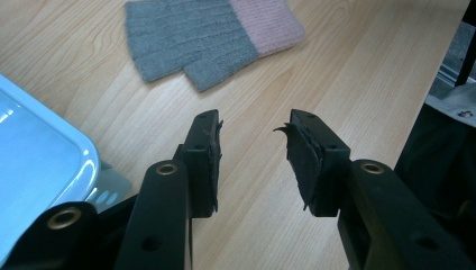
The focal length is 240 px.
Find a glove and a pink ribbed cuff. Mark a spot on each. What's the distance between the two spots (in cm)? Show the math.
Glove: pixel (202, 36), depth ~ 22.5 cm
Pink ribbed cuff: pixel (273, 27), depth ~ 22.7 cm
Difference in the image plane ~ 6.6 cm
Depth difference = 22.7 - 22.5 = 0.2 cm
Distance = sqrt(difference in the image plane**2 + depth difference**2) = sqrt(6.6**2 + 0.2**2) = 6.6 cm
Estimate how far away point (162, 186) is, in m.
0.07
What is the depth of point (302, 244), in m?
0.18
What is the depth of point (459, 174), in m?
0.22
